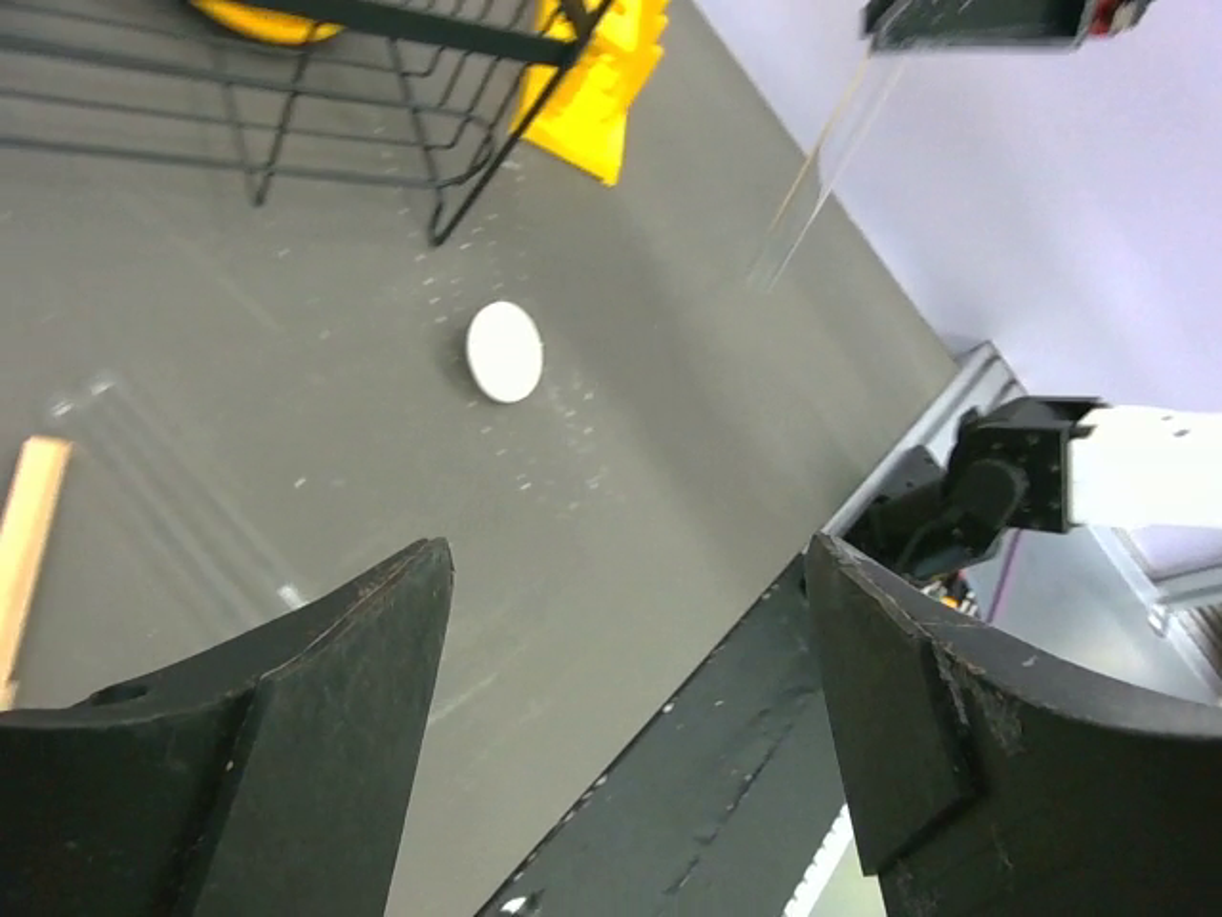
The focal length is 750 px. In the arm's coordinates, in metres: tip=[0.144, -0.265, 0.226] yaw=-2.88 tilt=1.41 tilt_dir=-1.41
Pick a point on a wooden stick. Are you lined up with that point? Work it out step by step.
Wooden stick: pixel (44, 457)
Going straight down, the gripper lands at: (360, 717)
Error right in the picture ≈ -0.134 m
Error up in the picture ≈ 0.077 m
Picture right, in the arm's axes = (cos(yaw), sin(yaw)) = (cos(-2.88), sin(-2.88)) = (-0.966, -0.259)
Picture up, in the arm's axes = (-sin(yaw), cos(yaw)) = (0.259, -0.966)
Move = error right · picture right + error up · picture up = -0.134 · (-0.966, -0.259) + 0.077 · (0.259, -0.966) = (0.149, -0.040) m
Target = tip + move = (0.144, -0.265) + (0.149, -0.040) = (0.293, -0.305) m
Distance to move = √(0.149² + (-0.040)²) = 0.154 m
Lined up (within 0.02 m)? 0.154 ≥ 0.02, so no
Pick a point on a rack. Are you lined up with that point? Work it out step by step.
Rack: pixel (396, 104)
Going straight down, the gripper lands at: (360, 717)
Error right in the picture ≈ -0.047 m, after correcting for the viewing angle (in raw pixels, the point is right of the landing spot)
Error up in the picture ≈ 0.299 m
Picture right, in the arm's axes = (cos(yaw), sin(yaw)) = (cos(-2.88), sin(-2.88)) = (-0.966, -0.259)
Picture up, in the arm's axes = (-sin(yaw), cos(yaw)) = (0.259, -0.966)
Move = error right · picture right + error up · picture up = -0.047 · (-0.966, -0.259) + 0.299 · (0.259, -0.966) = (0.123, -0.277) m
Target = tip + move = (0.144, -0.265) + (0.123, -0.277) = (0.267, -0.542) m
Distance to move = √(0.123² + (-0.277)²) = 0.303 m
Lined up (within 0.02 m)? 0.303 ≥ 0.02, so no
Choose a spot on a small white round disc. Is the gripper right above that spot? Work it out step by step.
Small white round disc: pixel (503, 335)
Going straight down, the gripper lands at: (360, 717)
Error right in the picture ≈ 0.035 m
Error up in the picture ≈ 0.198 m
Picture right, in the arm's axes = (cos(yaw), sin(yaw)) = (cos(-2.88), sin(-2.88)) = (-0.966, -0.259)
Picture up, in the arm's axes = (-sin(yaw), cos(yaw)) = (0.259, -0.966)
Move = error right · picture right + error up · picture up = 0.035 · (-0.966, -0.259) + 0.198 · (0.259, -0.966) = (0.017, -0.200) m
Target = tip + move = (0.144, -0.265) + (0.017, -0.200) = (0.161, -0.465) m
Distance to move = √(0.017² + (-0.200)²) = 0.201 m
Lined up (within 0.02 m)? 0.201 ≥ 0.02, so no
